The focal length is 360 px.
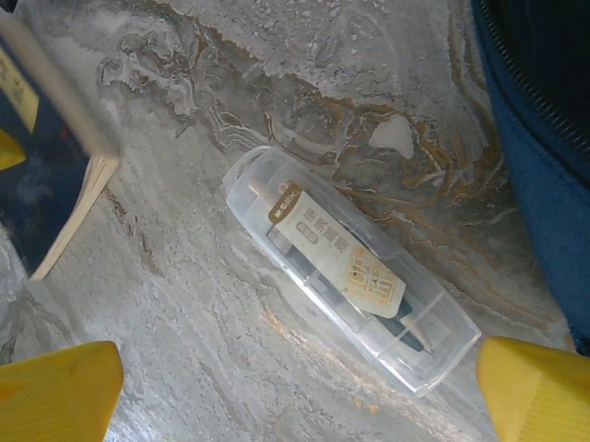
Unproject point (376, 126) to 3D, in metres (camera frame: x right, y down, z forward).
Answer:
(0.038, -0.045, 0.169)

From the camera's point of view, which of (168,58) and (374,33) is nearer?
(374,33)

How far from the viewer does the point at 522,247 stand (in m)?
0.142

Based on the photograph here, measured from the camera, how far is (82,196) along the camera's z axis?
258mm

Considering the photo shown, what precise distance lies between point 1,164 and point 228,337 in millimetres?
201

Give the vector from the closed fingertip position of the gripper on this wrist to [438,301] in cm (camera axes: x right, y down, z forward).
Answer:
(5.6, -0.3, 5.1)

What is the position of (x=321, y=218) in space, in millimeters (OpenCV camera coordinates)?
(11, -1, 162)

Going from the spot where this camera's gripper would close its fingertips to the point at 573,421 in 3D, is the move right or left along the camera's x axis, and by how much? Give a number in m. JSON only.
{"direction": "right", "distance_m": 0.049}

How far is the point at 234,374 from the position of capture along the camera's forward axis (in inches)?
8.01

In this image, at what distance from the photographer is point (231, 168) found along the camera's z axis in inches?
8.14

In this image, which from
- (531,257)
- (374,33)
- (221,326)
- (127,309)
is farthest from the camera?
(127,309)

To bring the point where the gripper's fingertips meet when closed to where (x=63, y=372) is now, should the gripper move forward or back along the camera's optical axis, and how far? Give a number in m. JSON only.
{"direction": "back", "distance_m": 0.019}

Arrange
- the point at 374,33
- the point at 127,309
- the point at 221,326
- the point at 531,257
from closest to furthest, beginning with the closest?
the point at 531,257
the point at 374,33
the point at 221,326
the point at 127,309

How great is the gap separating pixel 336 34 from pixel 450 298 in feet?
0.447

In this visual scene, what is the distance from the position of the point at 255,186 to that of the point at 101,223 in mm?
146

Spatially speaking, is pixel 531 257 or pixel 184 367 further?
pixel 184 367

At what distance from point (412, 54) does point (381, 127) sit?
0.114 ft

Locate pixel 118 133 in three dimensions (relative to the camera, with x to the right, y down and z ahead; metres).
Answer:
(-0.125, -0.062, 0.251)

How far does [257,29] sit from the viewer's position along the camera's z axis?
7.88 inches

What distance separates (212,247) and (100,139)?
0.126 metres

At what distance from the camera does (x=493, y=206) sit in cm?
14.7

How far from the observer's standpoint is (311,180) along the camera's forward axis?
168mm

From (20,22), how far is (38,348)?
279mm

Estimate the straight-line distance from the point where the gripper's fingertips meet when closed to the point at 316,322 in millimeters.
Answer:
90

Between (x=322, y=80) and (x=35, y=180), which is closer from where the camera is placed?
(x=322, y=80)

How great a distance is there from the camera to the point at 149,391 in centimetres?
23.4

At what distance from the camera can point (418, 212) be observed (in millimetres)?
160
